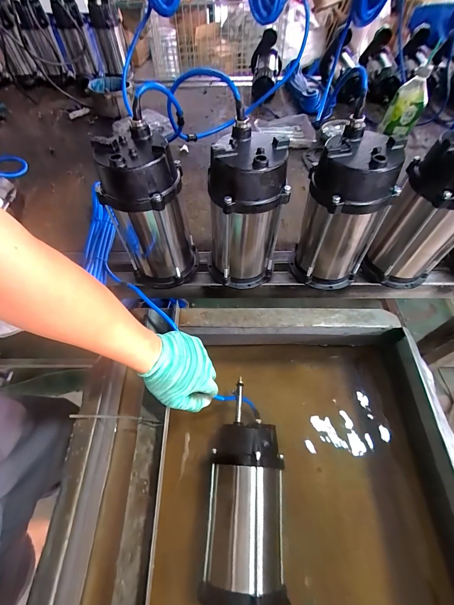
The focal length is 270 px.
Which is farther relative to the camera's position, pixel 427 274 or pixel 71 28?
pixel 71 28

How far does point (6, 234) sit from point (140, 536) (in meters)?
0.398

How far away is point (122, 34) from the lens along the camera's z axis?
0.899 meters

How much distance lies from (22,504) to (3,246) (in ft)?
1.489

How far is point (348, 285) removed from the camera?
1.796 feet

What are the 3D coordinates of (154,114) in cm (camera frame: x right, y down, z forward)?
(-24.1, -62.4, 89.6)

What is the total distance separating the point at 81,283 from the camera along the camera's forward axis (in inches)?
10.60

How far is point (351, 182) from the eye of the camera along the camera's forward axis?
37.3cm

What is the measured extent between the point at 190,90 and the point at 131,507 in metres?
1.292

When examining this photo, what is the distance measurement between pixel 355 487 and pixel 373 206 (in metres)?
0.488

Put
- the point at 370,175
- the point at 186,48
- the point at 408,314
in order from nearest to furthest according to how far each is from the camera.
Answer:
the point at 370,175, the point at 408,314, the point at 186,48

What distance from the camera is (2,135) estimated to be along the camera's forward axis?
97.1 centimetres

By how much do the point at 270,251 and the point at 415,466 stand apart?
452mm

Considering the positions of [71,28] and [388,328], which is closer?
[388,328]

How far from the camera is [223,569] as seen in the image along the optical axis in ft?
1.375

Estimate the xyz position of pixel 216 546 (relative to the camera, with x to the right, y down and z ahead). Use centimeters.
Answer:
(-1.7, 39.9, 44.0)

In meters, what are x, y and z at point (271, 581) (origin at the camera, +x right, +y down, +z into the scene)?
(0.070, 0.433, 0.419)

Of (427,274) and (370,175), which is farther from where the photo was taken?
(427,274)

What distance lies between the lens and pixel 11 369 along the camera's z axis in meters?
1.159

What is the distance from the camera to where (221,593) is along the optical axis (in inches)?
15.82

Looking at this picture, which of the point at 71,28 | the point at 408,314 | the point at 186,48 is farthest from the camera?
the point at 186,48

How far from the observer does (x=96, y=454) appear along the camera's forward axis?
17.03 inches

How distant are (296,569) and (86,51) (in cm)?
155.3
